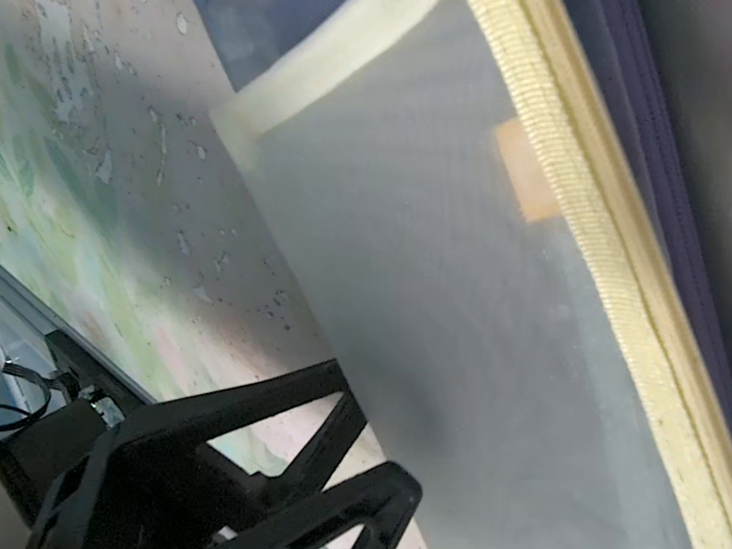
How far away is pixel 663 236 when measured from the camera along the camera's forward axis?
0.11 metres

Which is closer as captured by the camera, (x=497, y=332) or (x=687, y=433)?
(x=687, y=433)

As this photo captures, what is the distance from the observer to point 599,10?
0.330ft

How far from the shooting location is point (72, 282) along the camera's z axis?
0.50m

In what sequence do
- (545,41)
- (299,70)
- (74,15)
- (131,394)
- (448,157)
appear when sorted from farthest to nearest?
(131,394), (74,15), (299,70), (448,157), (545,41)

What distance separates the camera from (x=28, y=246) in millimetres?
544

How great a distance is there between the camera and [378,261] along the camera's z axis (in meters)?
0.17

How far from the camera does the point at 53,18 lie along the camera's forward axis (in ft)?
1.09

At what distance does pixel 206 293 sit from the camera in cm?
33.8

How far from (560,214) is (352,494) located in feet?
0.28

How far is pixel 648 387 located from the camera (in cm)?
10.6

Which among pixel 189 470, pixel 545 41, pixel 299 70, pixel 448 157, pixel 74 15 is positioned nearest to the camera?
pixel 545 41

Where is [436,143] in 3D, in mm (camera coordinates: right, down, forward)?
(15, -26, 132)

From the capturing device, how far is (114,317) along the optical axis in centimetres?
46.4

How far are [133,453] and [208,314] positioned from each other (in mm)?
144

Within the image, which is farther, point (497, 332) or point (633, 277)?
point (497, 332)

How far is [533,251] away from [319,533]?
0.278 feet

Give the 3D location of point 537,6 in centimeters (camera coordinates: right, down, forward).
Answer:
(2.7, -4.0, 9.6)

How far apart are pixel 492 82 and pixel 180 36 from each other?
17.4 cm

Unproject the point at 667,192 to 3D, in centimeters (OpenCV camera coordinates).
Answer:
(5.8, -1.5, 11.1)

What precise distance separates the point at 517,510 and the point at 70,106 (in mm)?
302

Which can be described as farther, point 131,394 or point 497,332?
point 131,394

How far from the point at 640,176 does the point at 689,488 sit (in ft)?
0.18
